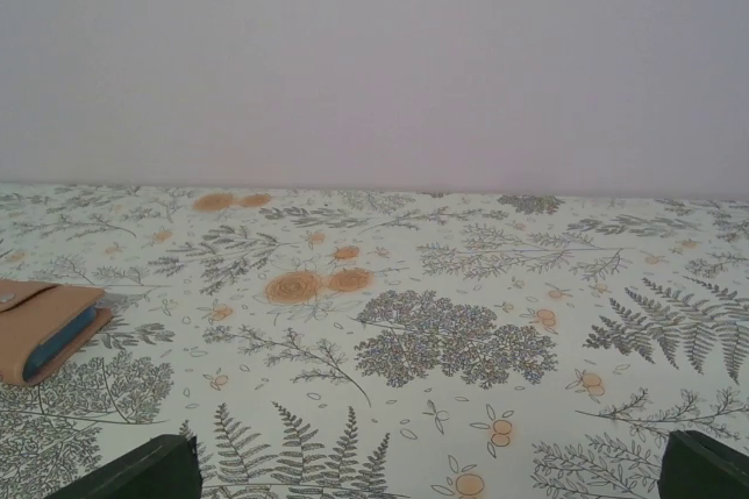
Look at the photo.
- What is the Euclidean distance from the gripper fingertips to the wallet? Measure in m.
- Roughly 0.330 metres
